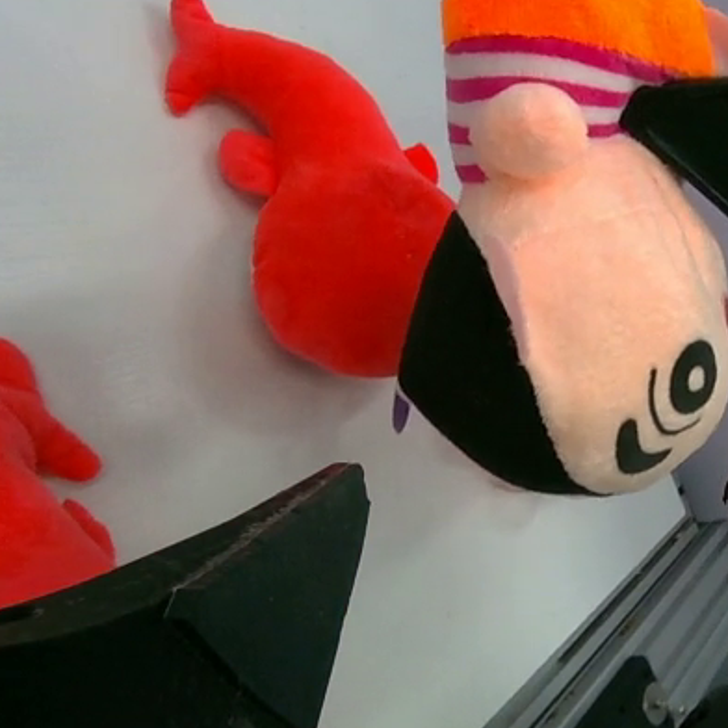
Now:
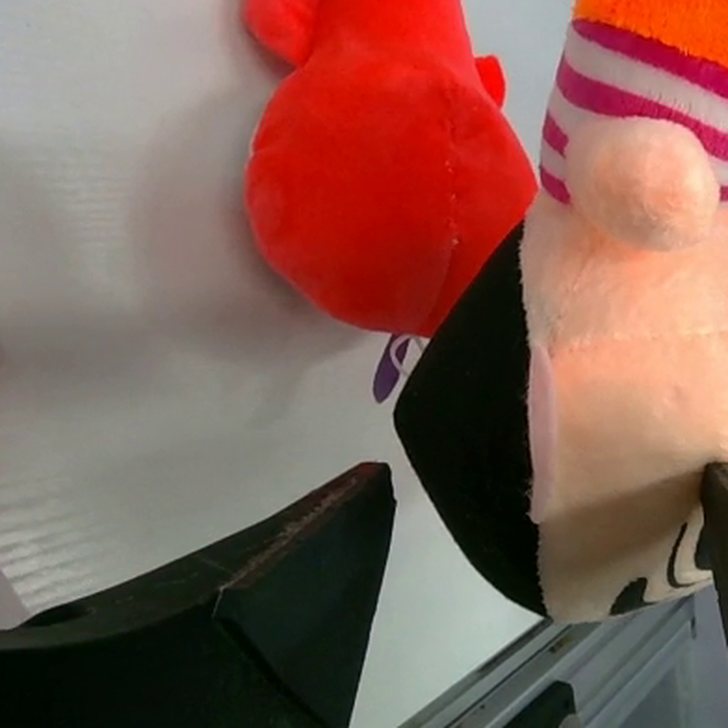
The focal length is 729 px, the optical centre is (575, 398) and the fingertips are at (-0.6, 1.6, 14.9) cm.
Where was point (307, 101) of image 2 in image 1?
[283, 219]
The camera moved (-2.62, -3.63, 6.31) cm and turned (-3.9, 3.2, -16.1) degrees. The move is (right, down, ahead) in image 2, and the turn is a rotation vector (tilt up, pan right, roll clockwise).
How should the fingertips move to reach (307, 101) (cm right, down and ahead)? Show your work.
In image 1: (283, 219)
Lens distortion: small
With the camera's turn undone = (283, 219) rotated by (3.9, -3.2, 16.1) degrees = (299, 77)
Shift in y = 77 − 101 = -24 px
Pixels from centre = 77 − 398 = -321 px
Depth = (focal length × move down − pixels from centre × move ahead) ÷ shift = (729 × (-3.63) − (-321) × 6.31) ÷ (-24) = (-2646.27 − (-2025.51)) ÷ (-24) = -620.76 ÷ (-24) = 25.9 cm
Right of the camera = (x − centre x) × depth ÷ focal length = (307 − 575) × 25.9 ÷ 729 = -9.5 cm
Down from the camera = (y − centre y) × depth ÷ focal length = (101 − 398) × 25.9 ÷ 729 = -10.6 cm
From the fingertips = (right, down, depth) − fingertips = (-9.5, -10.6, 25.9) − (-0.6, 1.6, 14.9) = (-8.9, -12.2, 11.0) cm
Would closing now pinch that exact spot? no
